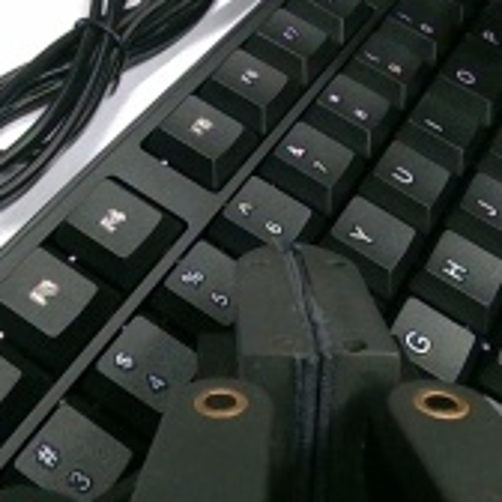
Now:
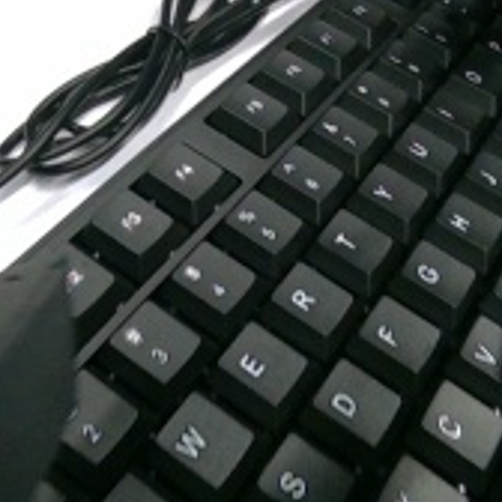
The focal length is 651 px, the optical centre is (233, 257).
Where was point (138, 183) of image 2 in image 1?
[55, 237]
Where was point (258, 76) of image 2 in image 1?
[206, 85]
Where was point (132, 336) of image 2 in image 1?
[45, 453]
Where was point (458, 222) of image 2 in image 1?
[453, 270]
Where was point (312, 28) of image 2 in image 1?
[273, 20]
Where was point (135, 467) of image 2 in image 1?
out of view
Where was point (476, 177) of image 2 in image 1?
[472, 208]
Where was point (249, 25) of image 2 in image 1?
[199, 12]
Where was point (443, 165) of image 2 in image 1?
[433, 194]
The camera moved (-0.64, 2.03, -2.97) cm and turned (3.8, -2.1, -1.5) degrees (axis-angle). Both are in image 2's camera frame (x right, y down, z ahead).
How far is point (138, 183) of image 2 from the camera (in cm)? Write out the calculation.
Match in image 1: (55, 237)
Lens distortion: small
With the camera's turn undone = (55, 237) rotated by (-3.8, 2.1, 1.5) degrees = (80, 276)
Disparity in y = 276 - 183 = 93 px
Pixels from centre = 276 - 257 = 19 px
Depth = (focal length × move down - pixels from centre × move ahead) / disparity = (651 × 2.03 - 19 × (-2.97)) / 93 = (1321.53 - (-56.43)) / 93 = 1377.96 / 93 = 14.8 cm
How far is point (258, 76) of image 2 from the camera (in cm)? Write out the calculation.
Match in image 1: (206, 85)
Lens distortion: small
With the camera's turn undone = (206, 85) rotated by (-3.8, 2.1, 1.5) degrees = (234, 130)
Disparity in y = 130 - 76 = 54 px
Pixels from centre = 130 - 257 = -127 px
Depth = (focal length × move down - pixels from centre × move ahead) / disparity = (651 × 2.03 - (-127) × (-2.97)) / 54 = (1321.53 - 377.19) / 54 = 944.34 / 54 = 17.5 cm
